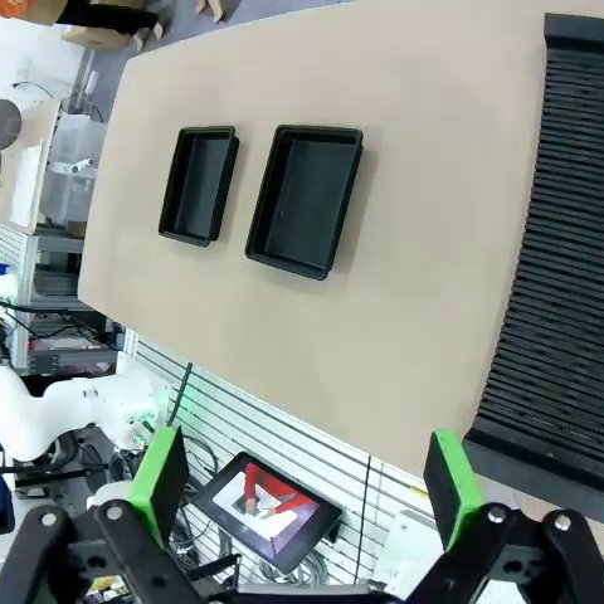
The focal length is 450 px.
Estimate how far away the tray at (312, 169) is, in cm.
58.3
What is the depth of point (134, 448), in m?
1.006
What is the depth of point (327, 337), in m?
0.568
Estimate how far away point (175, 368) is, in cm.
97.7
